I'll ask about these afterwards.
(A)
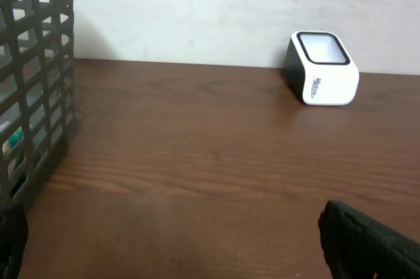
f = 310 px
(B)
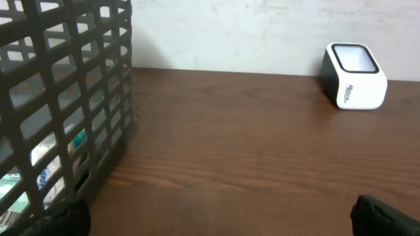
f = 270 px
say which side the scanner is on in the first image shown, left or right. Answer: Right
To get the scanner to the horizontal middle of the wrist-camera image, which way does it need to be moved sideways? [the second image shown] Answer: Left
